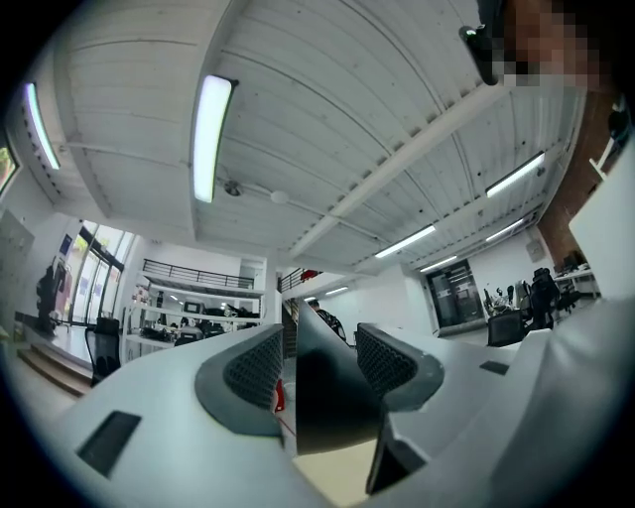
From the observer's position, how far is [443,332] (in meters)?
4.269

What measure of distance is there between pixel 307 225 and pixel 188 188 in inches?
69.72

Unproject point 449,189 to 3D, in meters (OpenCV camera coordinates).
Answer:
(2.038, -0.998, 1.778)

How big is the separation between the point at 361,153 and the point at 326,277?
4212 millimetres

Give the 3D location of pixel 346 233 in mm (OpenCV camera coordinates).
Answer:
(532, -369, 2797)

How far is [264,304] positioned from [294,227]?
1.428m

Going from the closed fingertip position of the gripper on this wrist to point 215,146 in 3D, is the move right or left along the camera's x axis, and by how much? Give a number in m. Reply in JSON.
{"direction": "left", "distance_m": 0.776}

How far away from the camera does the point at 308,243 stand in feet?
8.684

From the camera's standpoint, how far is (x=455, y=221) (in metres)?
2.329

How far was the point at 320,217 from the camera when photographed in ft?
7.628

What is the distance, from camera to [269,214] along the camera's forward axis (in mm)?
2166

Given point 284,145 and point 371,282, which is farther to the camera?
point 371,282

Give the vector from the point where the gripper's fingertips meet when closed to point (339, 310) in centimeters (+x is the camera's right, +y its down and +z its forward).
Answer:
(80.0, 214.0, 538.7)

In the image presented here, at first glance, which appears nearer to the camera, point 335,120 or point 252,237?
point 335,120

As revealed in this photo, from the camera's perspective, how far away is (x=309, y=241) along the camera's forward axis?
259.3 cm

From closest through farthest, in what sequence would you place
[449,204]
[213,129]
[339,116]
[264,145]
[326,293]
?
1. [213,129]
2. [339,116]
3. [264,145]
4. [449,204]
5. [326,293]

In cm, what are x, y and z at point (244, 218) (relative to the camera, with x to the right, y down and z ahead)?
(-115.7, -53.6, 216.5)

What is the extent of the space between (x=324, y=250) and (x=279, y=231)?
47.08 inches

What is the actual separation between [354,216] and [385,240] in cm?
114.5

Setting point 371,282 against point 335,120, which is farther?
point 371,282

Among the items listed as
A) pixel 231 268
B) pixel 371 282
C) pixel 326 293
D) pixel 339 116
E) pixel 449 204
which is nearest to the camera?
pixel 339 116

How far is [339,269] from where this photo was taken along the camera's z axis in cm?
404.7

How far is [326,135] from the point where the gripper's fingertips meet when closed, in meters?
1.608

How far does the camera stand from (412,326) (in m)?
3.523

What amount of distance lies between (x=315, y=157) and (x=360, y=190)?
67.9 centimetres

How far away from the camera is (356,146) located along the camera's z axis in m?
1.315

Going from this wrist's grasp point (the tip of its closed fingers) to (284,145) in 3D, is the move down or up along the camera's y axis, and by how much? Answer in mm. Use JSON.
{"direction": "up", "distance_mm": 1114}
